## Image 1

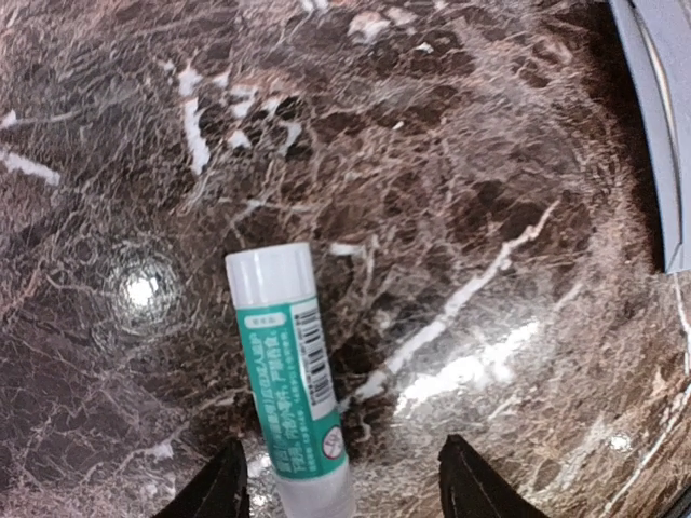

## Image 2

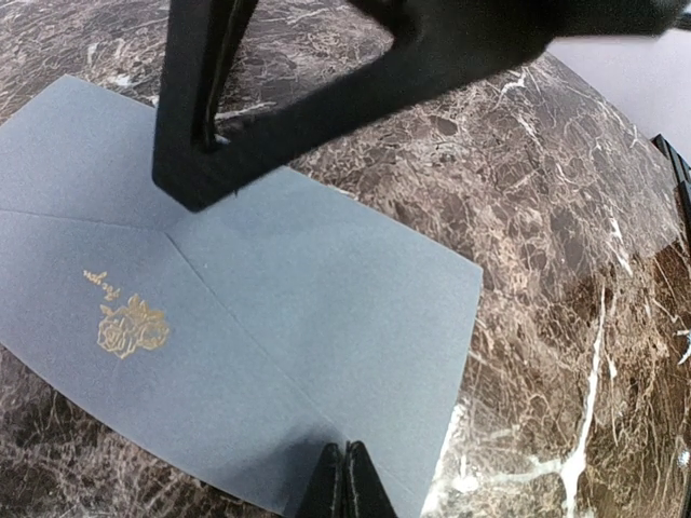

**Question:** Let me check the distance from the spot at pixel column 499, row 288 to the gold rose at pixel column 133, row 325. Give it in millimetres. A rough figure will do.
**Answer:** 135

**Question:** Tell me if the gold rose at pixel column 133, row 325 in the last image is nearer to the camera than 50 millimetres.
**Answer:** No.

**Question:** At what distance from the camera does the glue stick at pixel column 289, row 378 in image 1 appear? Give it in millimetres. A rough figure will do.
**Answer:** 92

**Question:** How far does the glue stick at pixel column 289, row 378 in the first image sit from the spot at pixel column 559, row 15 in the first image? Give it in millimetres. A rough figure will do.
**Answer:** 195

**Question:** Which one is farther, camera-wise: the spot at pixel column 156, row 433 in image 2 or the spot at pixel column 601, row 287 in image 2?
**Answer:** spot at pixel column 601, row 287 in image 2

